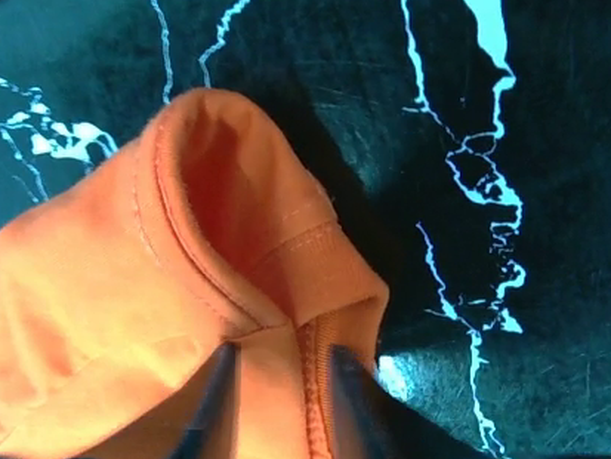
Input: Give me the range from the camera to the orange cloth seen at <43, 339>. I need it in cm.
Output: 17.1 cm
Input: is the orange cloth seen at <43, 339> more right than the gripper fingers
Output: No
